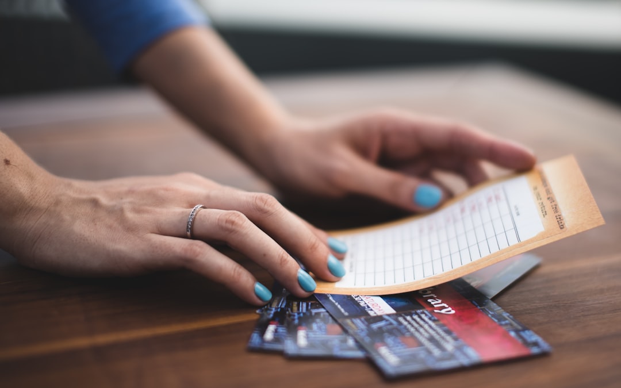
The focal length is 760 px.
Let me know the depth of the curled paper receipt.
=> About 16.6 in.
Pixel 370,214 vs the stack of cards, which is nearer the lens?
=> The stack of cards.
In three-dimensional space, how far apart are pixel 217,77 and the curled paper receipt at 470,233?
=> About 9.4 in.
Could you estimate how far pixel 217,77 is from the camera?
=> About 22.3 in.
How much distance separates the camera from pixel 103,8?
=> About 21.9 in.
